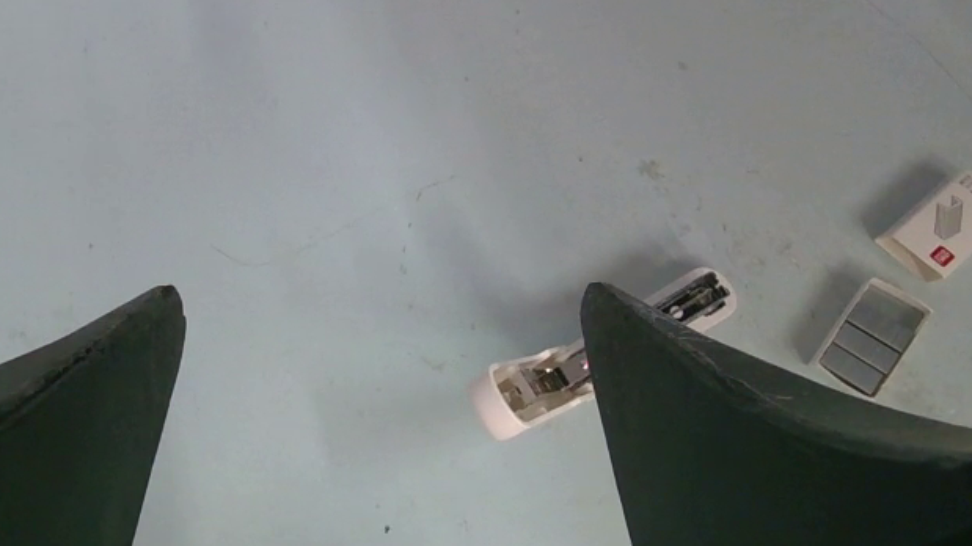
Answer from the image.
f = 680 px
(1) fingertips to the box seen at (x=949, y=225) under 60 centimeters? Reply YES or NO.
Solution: YES
